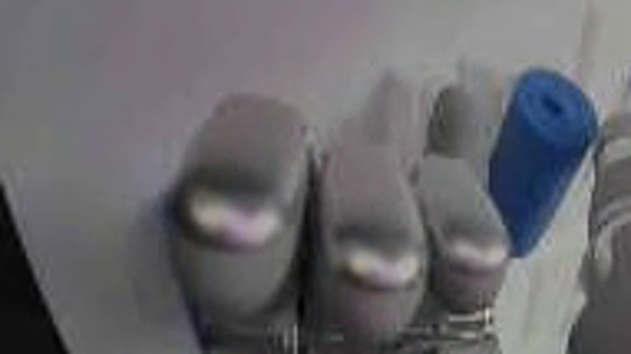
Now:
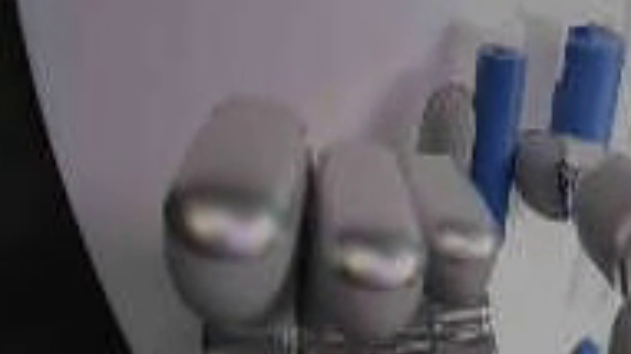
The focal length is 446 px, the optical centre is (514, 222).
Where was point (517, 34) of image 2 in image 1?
[464, 77]
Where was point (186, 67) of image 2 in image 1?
[133, 115]
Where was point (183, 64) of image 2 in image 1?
[130, 112]
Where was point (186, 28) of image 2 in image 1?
[133, 79]
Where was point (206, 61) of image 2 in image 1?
[152, 109]
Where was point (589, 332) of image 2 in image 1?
out of view
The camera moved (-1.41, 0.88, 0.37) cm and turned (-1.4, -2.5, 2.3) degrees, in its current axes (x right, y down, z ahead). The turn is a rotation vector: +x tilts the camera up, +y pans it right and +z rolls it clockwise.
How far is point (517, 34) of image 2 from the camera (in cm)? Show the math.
Match in image 1: (464, 77)
Lens distortion: too large to triangulate
Depth ~ 15.6 cm
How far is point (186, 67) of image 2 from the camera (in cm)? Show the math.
Match in image 1: (133, 115)
Lens distortion: too large to triangulate
Depth ~ 8.0 cm
